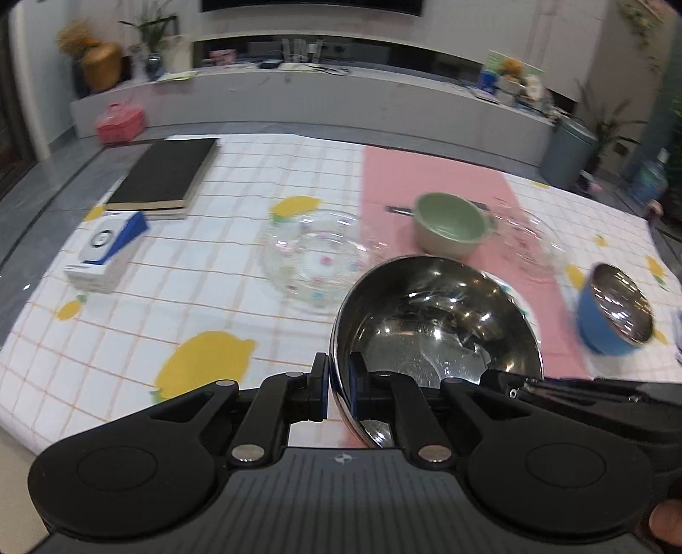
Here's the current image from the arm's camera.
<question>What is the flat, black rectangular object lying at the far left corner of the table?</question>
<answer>A black-covered book or notebook</answer>
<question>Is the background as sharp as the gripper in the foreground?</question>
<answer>No, the background looks softer and blurrier than the gripper.</answer>
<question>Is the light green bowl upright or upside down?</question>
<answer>Upright</answer>
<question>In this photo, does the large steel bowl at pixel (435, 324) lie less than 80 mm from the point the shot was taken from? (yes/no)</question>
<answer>No</answer>
